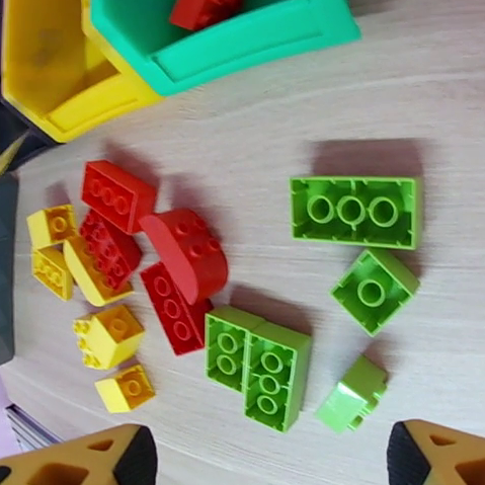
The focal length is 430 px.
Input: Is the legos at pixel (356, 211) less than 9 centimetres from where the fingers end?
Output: No
